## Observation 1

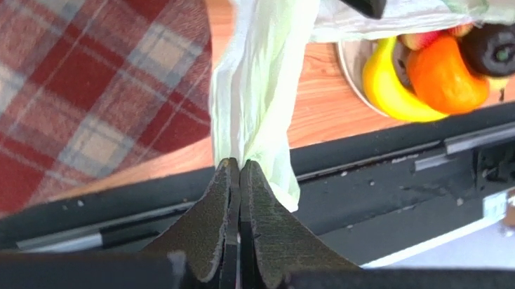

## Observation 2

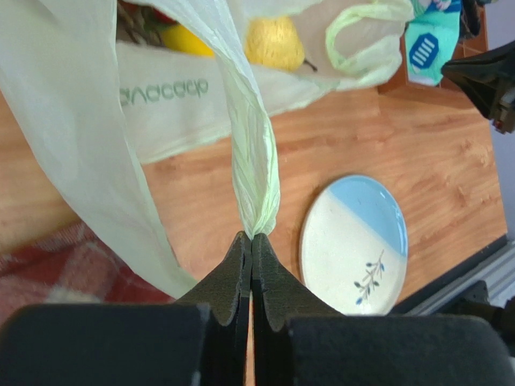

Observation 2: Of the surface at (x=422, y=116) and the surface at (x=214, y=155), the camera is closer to the surface at (x=214, y=155).
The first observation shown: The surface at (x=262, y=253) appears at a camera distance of 3.2 inches.
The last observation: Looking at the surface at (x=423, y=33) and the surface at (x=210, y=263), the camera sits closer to the surface at (x=210, y=263).
